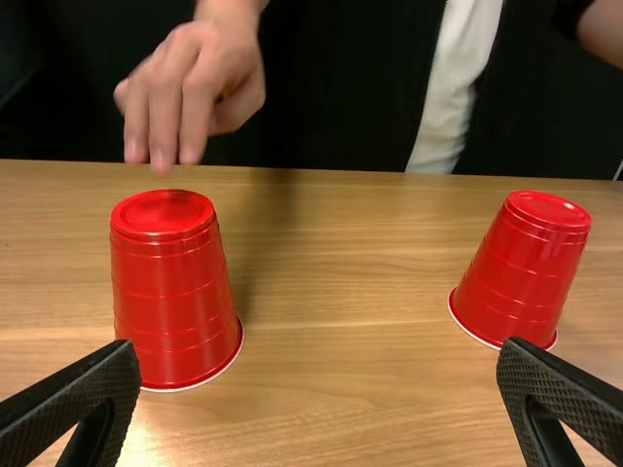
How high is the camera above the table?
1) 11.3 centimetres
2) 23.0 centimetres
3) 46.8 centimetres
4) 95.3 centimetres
2)
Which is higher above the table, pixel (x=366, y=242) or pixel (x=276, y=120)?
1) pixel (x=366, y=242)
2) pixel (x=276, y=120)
2)
